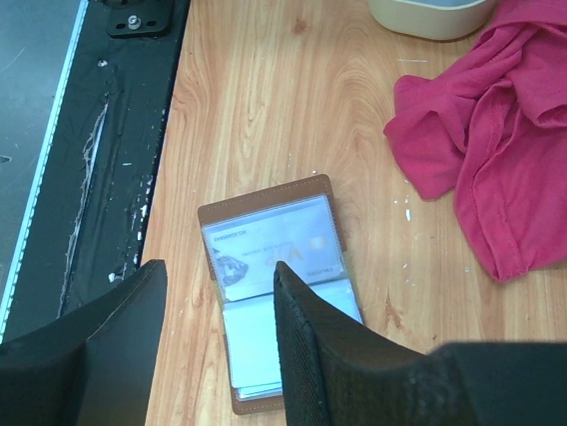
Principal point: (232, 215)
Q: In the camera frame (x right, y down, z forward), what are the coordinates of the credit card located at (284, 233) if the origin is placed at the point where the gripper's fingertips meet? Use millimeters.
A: (43, -7, 160)
